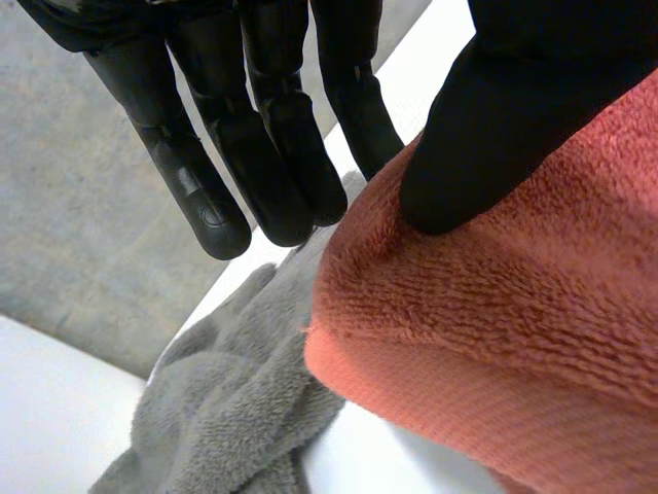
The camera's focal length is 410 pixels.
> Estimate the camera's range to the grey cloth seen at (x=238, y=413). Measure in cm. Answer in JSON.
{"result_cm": 19}
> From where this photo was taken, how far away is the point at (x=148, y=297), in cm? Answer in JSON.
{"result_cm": 57}
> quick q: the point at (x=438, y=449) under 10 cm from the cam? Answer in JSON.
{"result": false}
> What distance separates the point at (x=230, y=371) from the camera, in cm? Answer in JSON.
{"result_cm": 24}
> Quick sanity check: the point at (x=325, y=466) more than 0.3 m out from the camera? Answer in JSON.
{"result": false}
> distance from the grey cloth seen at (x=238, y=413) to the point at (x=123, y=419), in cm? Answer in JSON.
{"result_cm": 38}
